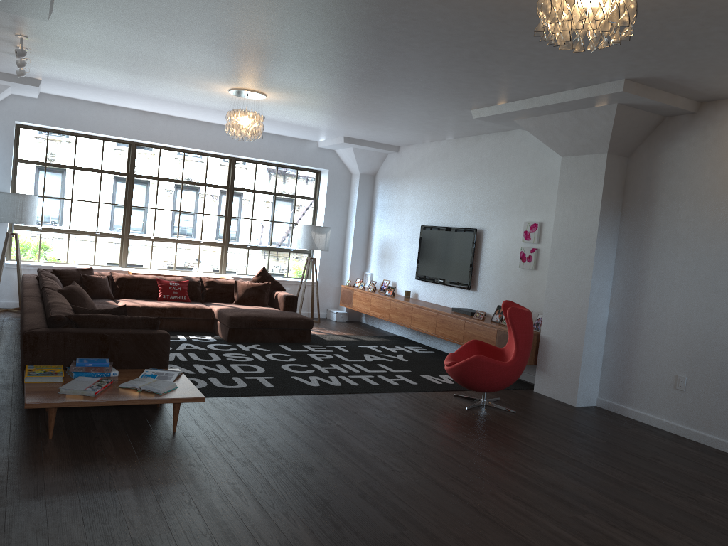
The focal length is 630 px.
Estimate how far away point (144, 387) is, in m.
4.422
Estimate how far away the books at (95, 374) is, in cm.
464.3
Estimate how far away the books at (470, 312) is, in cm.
817.7
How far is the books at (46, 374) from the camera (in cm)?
443.8
